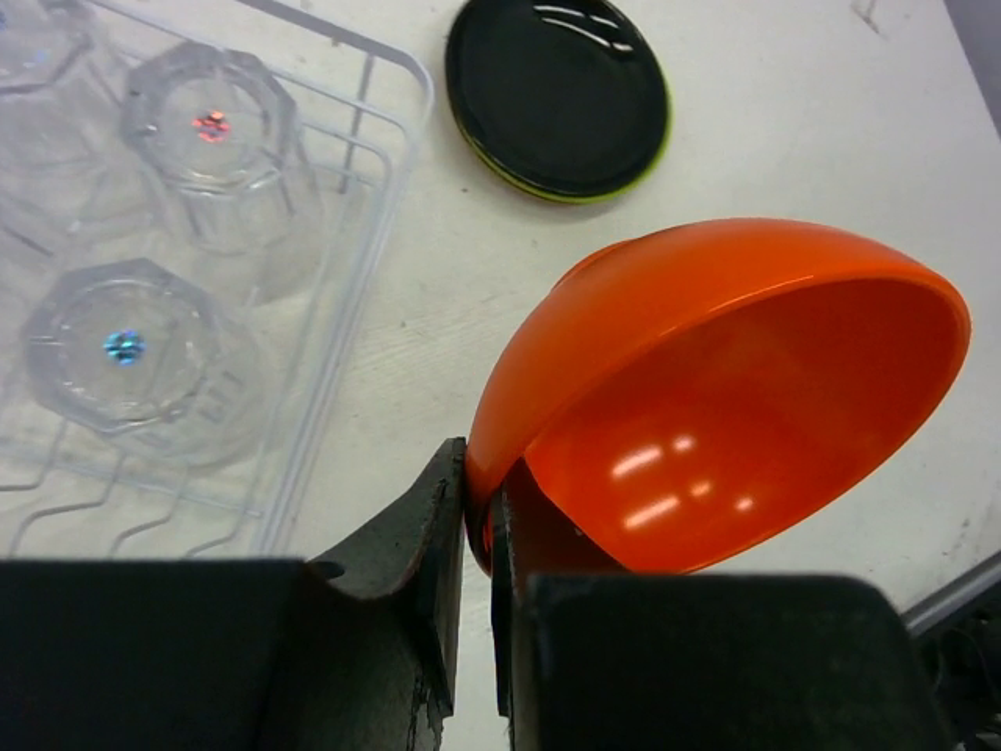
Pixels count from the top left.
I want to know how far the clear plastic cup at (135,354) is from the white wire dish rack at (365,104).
Roughly 214mm.

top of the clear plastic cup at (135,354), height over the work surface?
Its top is 112mm up.

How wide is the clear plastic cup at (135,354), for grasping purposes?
62mm, roughly.

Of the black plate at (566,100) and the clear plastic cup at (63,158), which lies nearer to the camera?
Should be the clear plastic cup.

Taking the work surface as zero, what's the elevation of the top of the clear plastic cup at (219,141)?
Its top is 111mm up.

